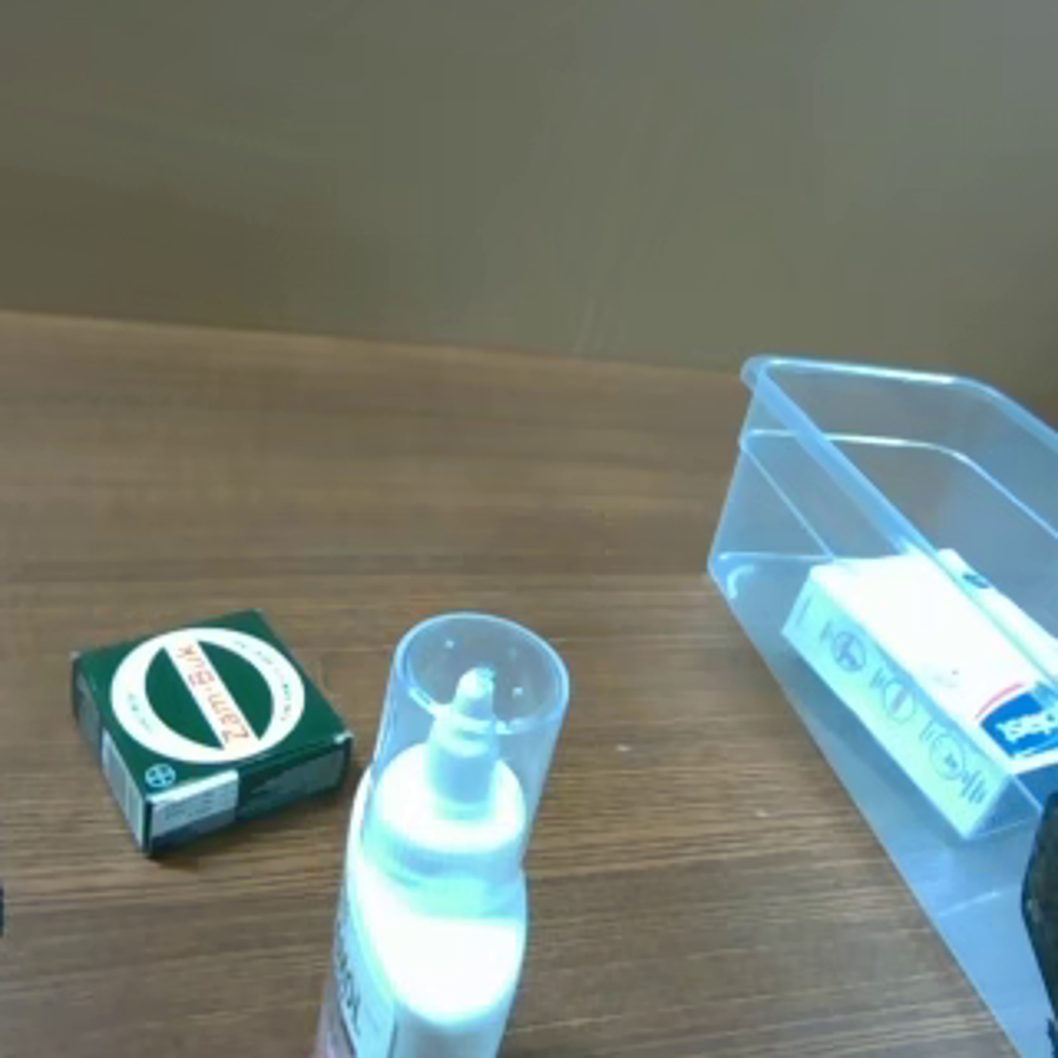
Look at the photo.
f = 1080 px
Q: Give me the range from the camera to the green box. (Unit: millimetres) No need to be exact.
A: 312 mm
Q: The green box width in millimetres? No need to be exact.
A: 65 mm
